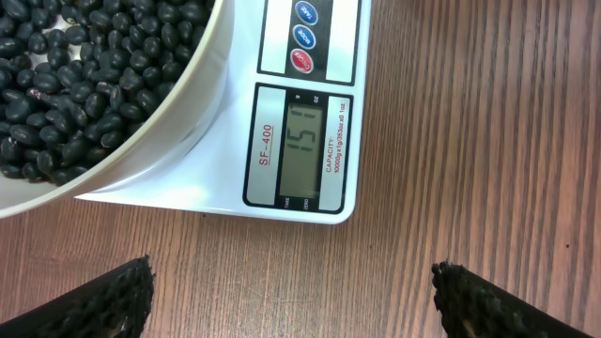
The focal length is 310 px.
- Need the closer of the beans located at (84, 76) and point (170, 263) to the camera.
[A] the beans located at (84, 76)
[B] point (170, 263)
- [A] the beans located at (84, 76)
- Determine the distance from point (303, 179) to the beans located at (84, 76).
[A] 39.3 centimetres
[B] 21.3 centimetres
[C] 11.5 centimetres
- [C] 11.5 centimetres
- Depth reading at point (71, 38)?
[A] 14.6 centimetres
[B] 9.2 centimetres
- [A] 14.6 centimetres
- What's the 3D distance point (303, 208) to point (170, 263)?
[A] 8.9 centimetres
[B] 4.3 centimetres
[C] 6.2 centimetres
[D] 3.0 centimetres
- [A] 8.9 centimetres
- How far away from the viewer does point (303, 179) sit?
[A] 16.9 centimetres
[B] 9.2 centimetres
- [A] 16.9 centimetres
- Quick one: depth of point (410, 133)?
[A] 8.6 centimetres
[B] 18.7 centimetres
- [B] 18.7 centimetres
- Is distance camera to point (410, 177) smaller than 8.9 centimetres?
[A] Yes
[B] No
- [B] No
